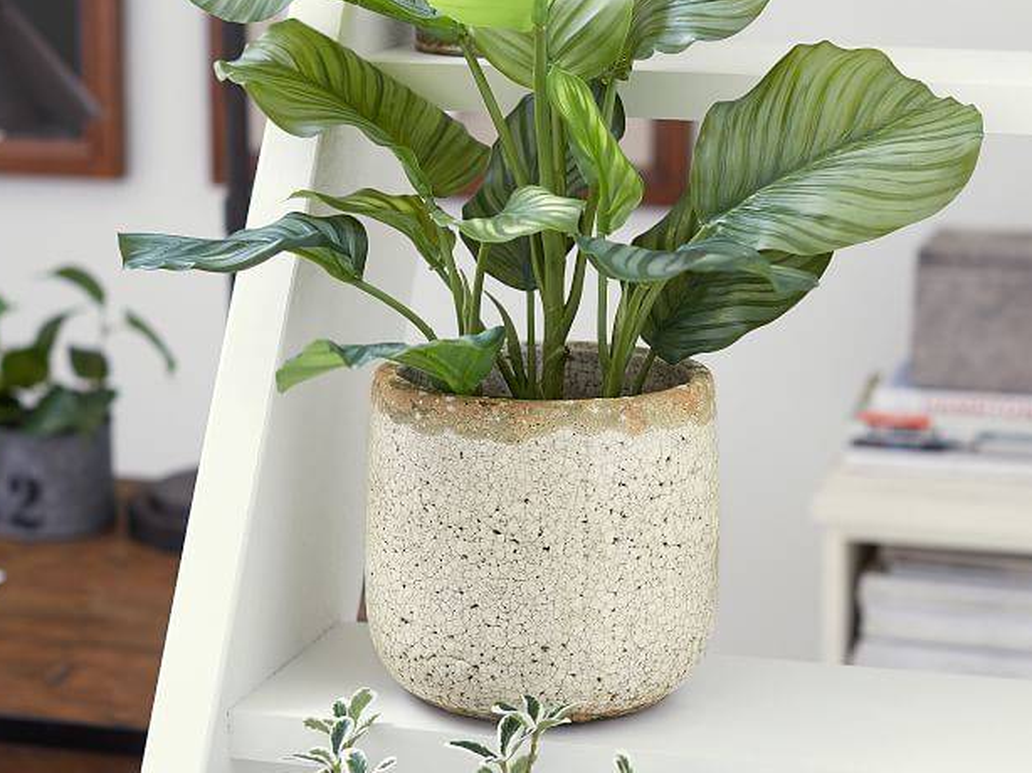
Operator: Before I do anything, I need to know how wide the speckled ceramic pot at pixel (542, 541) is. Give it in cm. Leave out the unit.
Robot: 16.5
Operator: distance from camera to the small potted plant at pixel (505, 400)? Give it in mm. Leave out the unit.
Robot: 1258
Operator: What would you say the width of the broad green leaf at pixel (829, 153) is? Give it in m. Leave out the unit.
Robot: 0.091
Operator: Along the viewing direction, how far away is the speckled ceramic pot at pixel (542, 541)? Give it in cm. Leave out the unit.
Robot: 125.1
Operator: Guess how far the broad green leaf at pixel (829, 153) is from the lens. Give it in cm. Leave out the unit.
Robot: 124.5
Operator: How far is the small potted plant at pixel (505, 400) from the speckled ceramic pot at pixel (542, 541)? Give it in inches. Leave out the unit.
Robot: 2.6
